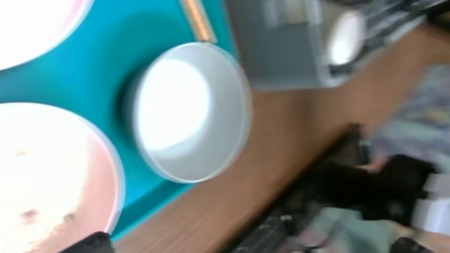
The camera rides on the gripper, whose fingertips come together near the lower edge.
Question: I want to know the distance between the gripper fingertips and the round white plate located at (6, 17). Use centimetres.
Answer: around 22.3 cm

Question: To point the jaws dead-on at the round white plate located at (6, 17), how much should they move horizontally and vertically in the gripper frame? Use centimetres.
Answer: 15.9 cm left and 5.1 cm up

